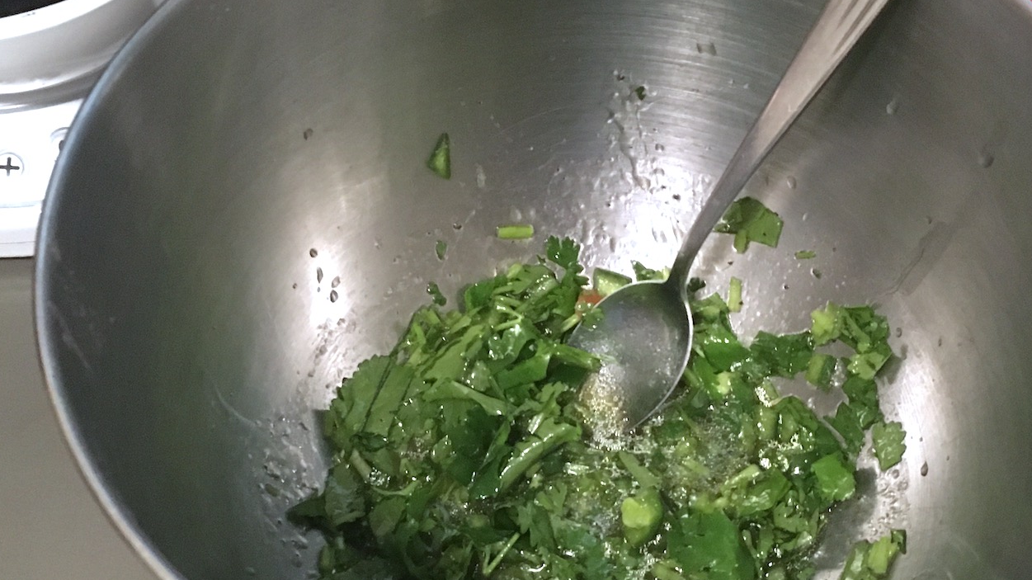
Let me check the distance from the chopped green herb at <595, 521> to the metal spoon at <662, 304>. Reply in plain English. The direct distance between the chopped green herb at <595, 521> and the metal spoon at <662, 304> works out to 63 mm.
